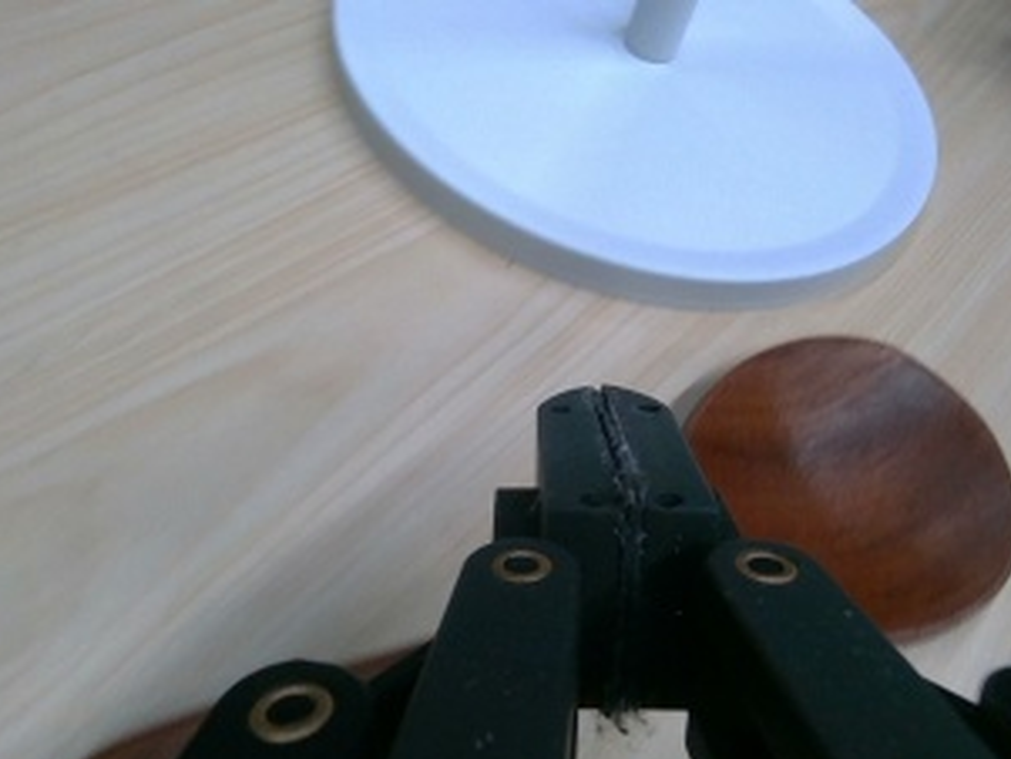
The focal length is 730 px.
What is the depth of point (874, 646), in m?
0.060
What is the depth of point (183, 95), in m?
0.209
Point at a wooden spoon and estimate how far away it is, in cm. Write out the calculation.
Pixel: (848, 451)
Edges: (726, 375), (1010, 572)
Span in the image = sqrt((1010 - 726)**2 + (572 - 375)**2) = 346 px
Actual span ~ 8.2 cm
Distance from the camera = focal length * actual span / span in the image = 730 * 8.2 / 346 = 17.3 cm
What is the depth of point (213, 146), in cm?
20.0
